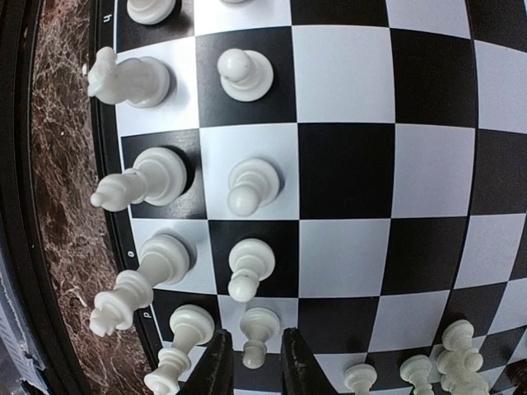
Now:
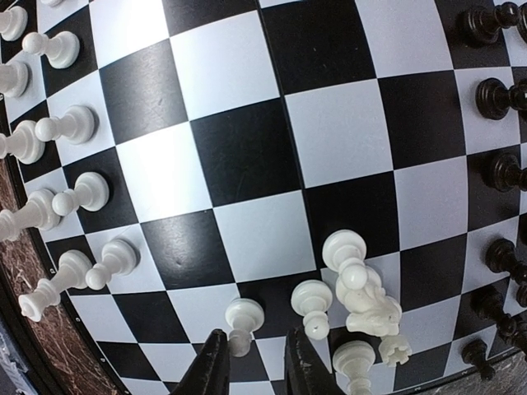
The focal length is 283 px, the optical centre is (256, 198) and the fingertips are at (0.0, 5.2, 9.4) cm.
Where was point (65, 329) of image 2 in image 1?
[120, 352]
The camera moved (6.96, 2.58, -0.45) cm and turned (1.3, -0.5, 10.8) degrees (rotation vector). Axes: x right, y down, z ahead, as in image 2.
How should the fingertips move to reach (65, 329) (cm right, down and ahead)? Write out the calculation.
Same point in image 1: (120, 352)
Lens distortion: too large to triangulate
Depth by eye ≈ 15.5 cm
Right of the camera ≈ -13.6 cm
Down from the camera ≈ 9.4 cm
Offset = (right, down, depth) - fingertips = (-13.6, 9.4, 15.5) - (0.0, 5.2, 9.4) = (-13.6, 4.2, 6.1) cm
Between the fingers? no
